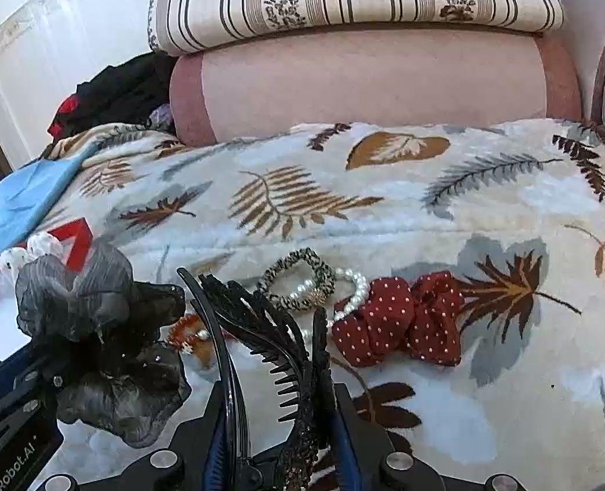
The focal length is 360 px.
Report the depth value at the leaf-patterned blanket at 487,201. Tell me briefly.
13 inches or so.
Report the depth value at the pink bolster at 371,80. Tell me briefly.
22 inches or so.
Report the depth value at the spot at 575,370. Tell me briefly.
7 inches or so.
